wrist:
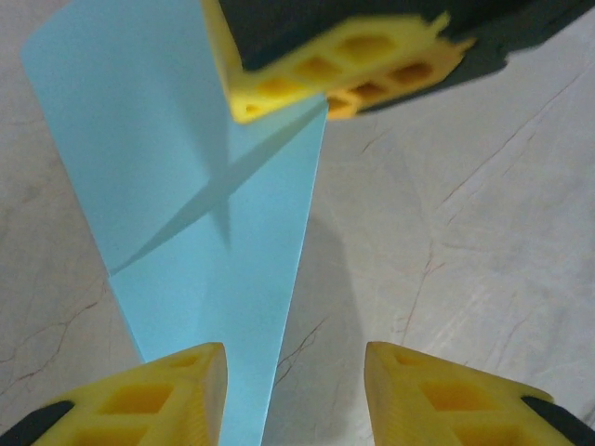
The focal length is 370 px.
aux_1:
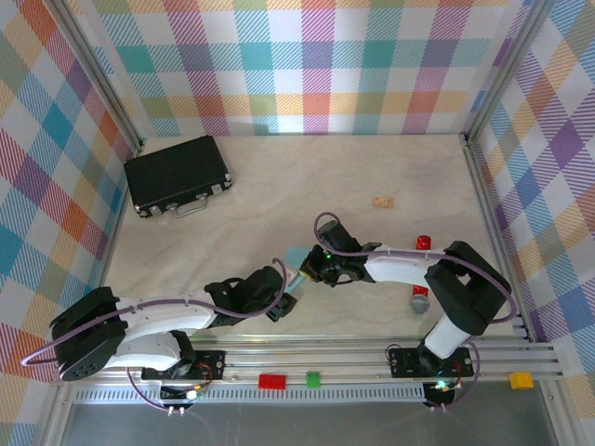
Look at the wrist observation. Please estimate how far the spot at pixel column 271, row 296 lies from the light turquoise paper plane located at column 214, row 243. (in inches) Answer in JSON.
{"result_in": 1.1}
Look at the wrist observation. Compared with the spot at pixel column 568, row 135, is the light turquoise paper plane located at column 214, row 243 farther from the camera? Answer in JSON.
{"result": false}
